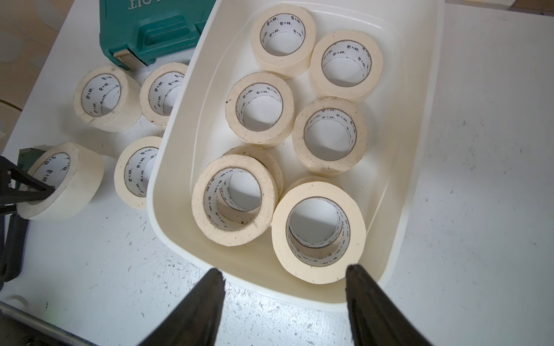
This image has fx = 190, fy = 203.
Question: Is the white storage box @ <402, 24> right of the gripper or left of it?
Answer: Right

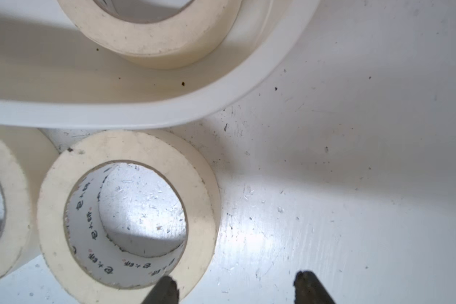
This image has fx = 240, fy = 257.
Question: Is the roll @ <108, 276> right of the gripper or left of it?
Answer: Left

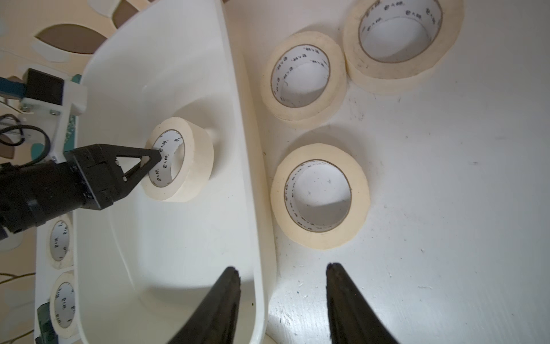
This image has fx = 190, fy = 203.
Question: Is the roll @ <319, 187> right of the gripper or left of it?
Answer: Right

